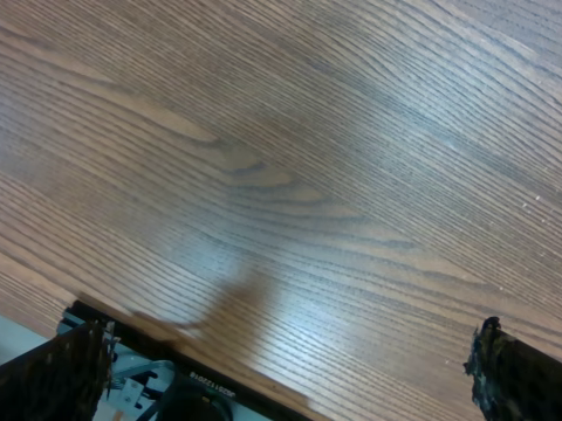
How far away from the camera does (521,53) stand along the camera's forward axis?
10.33 inches

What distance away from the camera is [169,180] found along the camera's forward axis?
325 millimetres

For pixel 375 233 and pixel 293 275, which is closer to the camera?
pixel 375 233

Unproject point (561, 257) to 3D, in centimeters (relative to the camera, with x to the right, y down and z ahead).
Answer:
(22.8, 3.9, 29.8)

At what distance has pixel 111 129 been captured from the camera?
0.319 m

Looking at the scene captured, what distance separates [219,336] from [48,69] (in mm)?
272

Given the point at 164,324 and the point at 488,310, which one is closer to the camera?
the point at 488,310

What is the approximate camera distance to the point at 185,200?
12.89 inches

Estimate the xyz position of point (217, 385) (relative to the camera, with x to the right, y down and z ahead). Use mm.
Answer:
(-58, 160, 348)

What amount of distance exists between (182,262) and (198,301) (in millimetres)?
40

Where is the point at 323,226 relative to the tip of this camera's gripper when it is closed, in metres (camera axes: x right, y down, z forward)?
(0.033, -0.021, 0.223)

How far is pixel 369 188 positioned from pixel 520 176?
11.6cm

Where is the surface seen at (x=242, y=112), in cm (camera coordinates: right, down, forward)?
(-3.0, -7.7, 30.1)

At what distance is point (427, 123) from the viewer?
11.18 inches

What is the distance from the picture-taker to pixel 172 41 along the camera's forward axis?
0.962 feet

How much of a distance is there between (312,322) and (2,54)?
343 millimetres

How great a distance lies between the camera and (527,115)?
273 mm

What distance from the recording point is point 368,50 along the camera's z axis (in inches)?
10.88

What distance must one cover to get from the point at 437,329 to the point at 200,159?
252mm

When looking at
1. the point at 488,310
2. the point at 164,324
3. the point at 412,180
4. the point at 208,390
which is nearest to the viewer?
the point at 412,180

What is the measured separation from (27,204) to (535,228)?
43.6cm

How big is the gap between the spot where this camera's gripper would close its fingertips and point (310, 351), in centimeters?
27.7

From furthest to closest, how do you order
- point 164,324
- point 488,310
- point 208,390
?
point 164,324, point 208,390, point 488,310

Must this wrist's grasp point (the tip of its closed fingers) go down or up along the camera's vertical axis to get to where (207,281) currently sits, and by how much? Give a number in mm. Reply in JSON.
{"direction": "down", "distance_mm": 30}

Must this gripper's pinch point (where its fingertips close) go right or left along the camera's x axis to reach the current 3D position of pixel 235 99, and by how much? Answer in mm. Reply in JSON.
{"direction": "left", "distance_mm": 38}

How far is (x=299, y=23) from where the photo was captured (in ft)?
0.912

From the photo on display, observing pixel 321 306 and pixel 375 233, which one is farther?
pixel 321 306
